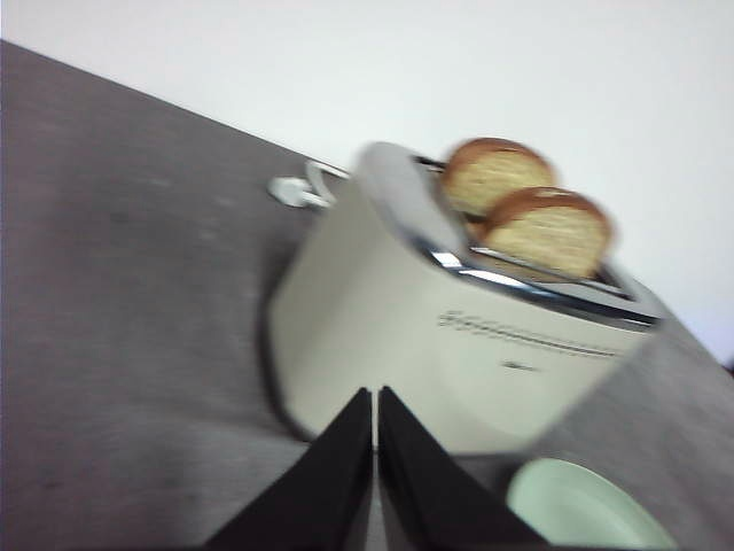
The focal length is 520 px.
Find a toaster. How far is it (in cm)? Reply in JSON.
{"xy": [490, 341], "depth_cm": 32.1}
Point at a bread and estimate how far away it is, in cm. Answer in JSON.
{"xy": [554, 229], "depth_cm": 32.3}
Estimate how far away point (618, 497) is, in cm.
47.6
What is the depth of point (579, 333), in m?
0.341
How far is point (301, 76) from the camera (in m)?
0.695
